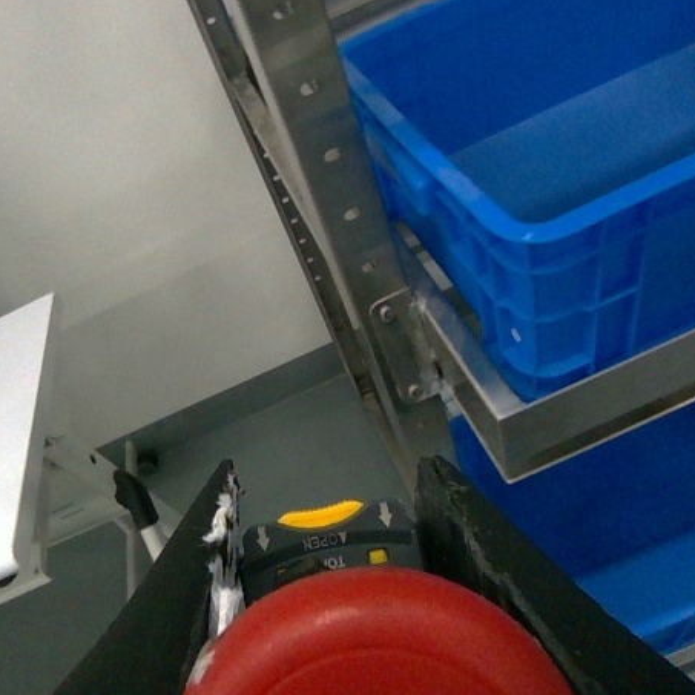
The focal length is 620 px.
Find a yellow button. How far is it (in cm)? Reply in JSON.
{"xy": [333, 514], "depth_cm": 9.5}
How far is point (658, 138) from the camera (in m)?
0.569
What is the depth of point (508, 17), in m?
0.561
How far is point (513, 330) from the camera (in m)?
0.422
